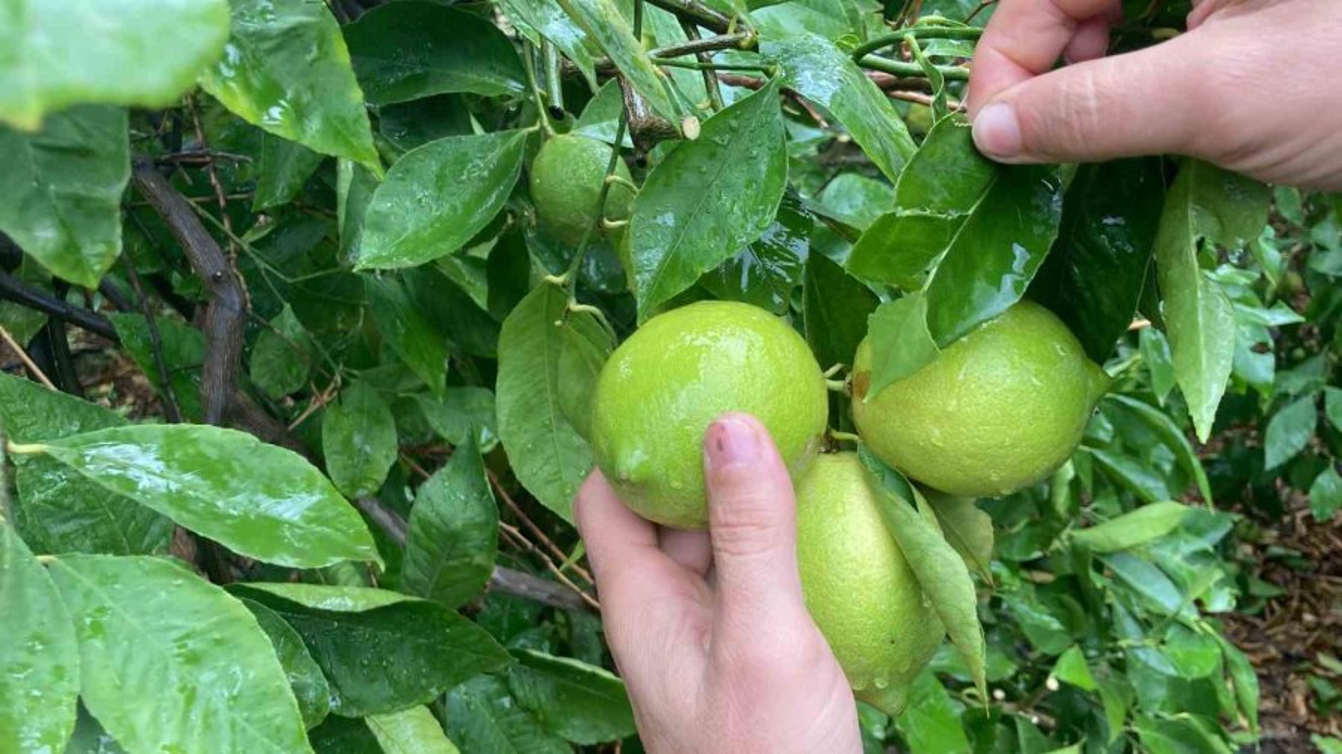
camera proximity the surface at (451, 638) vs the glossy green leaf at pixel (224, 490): the glossy green leaf at pixel (224, 490)
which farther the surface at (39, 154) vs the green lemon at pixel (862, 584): the green lemon at pixel (862, 584)
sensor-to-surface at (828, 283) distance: 0.43 m
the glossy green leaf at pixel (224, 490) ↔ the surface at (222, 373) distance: 0.12 m
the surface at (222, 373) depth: 0.46 m
